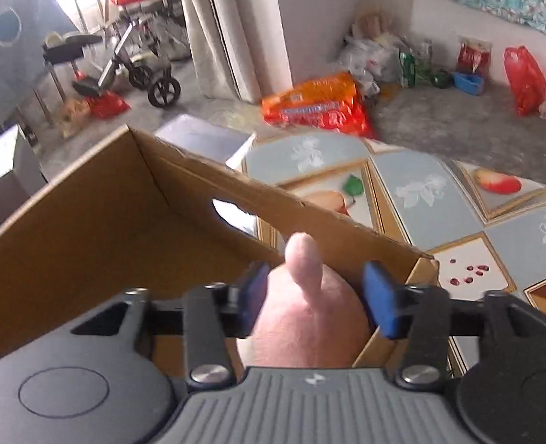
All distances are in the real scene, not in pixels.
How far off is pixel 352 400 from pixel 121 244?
0.333 metres

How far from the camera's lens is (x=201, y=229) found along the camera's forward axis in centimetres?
33.9

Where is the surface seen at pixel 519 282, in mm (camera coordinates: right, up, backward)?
(208, -56, -249)

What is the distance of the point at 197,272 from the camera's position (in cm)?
31.1

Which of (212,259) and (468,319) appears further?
(212,259)

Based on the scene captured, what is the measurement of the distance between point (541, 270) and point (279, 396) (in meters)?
0.308

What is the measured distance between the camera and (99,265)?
0.328 m

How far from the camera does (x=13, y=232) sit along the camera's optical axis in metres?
0.251

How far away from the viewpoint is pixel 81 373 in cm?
5.5

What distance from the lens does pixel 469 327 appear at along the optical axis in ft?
0.268

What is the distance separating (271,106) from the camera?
1401 millimetres

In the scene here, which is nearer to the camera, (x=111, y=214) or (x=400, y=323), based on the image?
(x=400, y=323)

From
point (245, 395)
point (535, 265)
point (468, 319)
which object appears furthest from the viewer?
point (535, 265)

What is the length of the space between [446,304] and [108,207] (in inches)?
12.23

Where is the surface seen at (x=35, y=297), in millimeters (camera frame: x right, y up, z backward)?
(-231, -76, -284)

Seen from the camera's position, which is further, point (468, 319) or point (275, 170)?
point (275, 170)

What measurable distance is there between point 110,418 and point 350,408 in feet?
0.125

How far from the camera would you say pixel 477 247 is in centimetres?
28.8

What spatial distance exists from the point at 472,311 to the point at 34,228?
0.323 metres

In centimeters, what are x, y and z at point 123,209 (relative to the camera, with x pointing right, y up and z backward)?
(-14.7, 1.0, -33.0)

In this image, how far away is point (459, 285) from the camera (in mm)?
264

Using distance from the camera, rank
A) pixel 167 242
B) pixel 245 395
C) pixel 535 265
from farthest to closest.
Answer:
pixel 167 242
pixel 535 265
pixel 245 395

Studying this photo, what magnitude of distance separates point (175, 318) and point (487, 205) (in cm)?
33.5
